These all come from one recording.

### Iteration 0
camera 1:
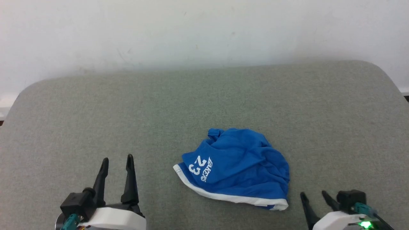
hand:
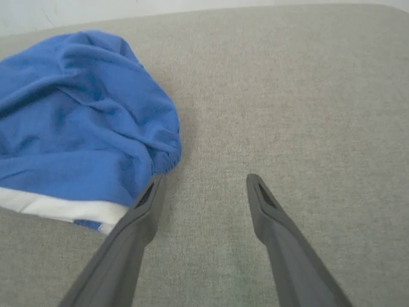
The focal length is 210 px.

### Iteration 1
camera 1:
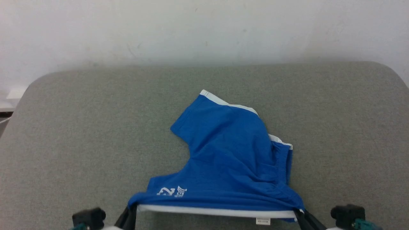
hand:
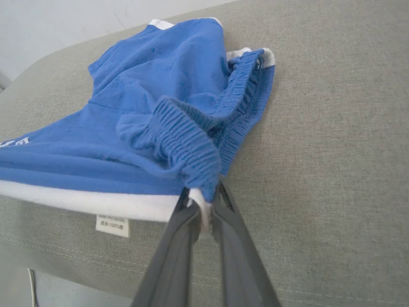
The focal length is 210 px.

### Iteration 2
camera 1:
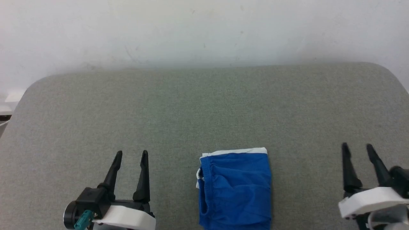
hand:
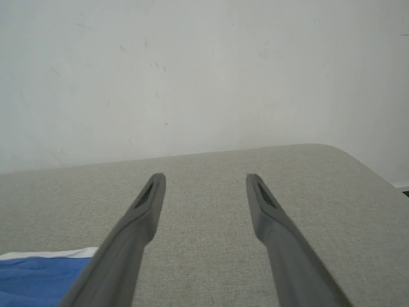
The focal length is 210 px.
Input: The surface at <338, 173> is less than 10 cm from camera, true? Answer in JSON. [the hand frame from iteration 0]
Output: {"estimate": false}
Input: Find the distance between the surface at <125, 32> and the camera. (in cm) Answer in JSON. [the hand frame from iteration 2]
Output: {"estimate_cm": 51.5}
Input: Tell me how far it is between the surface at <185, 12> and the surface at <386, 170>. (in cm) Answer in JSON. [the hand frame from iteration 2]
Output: {"estimate_cm": 83.1}
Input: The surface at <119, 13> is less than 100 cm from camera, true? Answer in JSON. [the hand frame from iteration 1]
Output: {"estimate": true}
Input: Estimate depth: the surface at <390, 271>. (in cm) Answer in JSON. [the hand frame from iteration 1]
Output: {"estimate_cm": 12.5}
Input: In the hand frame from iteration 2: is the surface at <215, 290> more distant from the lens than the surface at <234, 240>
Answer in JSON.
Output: {"estimate": false}
